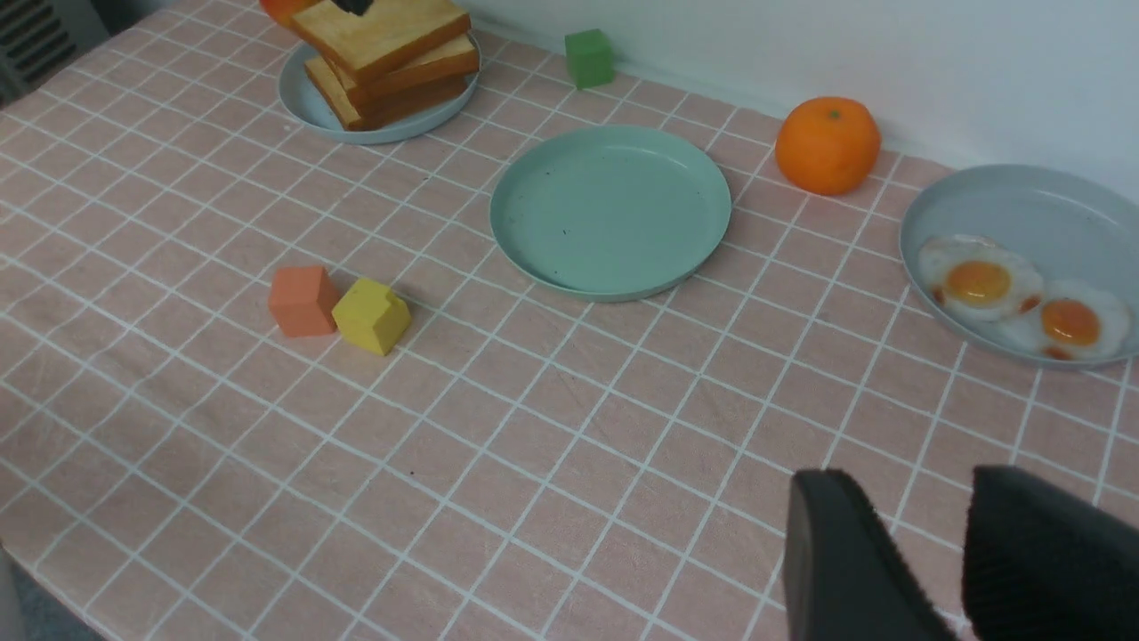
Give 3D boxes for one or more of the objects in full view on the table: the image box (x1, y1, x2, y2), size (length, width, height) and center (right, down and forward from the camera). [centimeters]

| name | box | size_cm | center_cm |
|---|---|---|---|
| yellow block | [332, 279, 411, 355] | [3.7, 3.6, 3.8] | [-13.7, 0.1, 57.2] |
| orange block | [268, 265, 341, 337] | [4.0, 3.5, 3.9] | [-18.7, -1.1, 58.7] |
| green plate | [490, 126, 731, 302] | [17.4, 17.2, 1.6] | [3.2, -8.9, 63.8] |

